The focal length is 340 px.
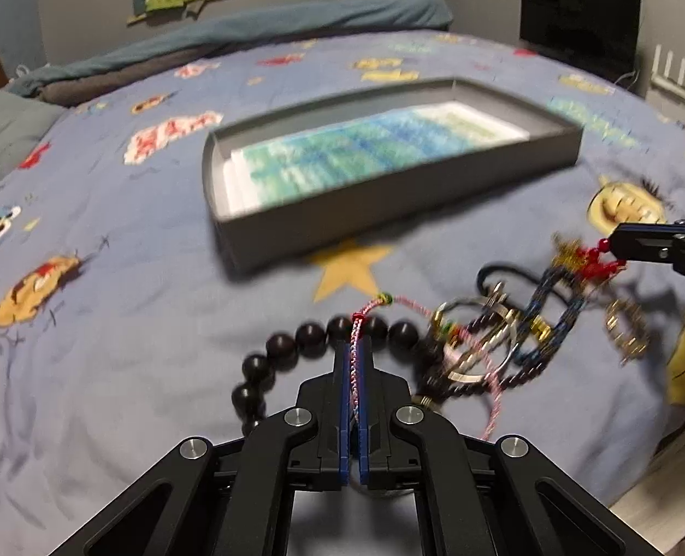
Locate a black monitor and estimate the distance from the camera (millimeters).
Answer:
(579, 19), 896 millimeters

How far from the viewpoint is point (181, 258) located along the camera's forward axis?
20.1cm

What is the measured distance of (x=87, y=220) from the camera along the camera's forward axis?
0.258m

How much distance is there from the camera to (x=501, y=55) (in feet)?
2.208

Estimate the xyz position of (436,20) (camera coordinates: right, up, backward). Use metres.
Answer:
(0.370, 1.038, -1.026)

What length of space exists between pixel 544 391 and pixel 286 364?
0.413ft

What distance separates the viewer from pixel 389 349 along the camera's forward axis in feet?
0.510

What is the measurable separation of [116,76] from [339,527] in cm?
130.7

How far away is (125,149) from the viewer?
0.378 m

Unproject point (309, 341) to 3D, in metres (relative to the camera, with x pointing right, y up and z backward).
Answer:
(-0.015, -0.029, -0.153)

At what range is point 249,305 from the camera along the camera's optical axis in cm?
16.9

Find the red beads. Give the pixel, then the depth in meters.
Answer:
(592, 262), 0.165 meters

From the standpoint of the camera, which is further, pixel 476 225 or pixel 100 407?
pixel 476 225

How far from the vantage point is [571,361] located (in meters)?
0.142

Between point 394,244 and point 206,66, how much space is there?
94.8 centimetres

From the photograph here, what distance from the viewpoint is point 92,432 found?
118 millimetres

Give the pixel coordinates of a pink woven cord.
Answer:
(355, 366)

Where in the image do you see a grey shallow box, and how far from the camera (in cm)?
(409,196), 18.8 cm

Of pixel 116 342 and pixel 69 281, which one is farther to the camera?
pixel 69 281

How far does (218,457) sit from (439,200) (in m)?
0.182

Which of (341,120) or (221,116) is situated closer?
(341,120)
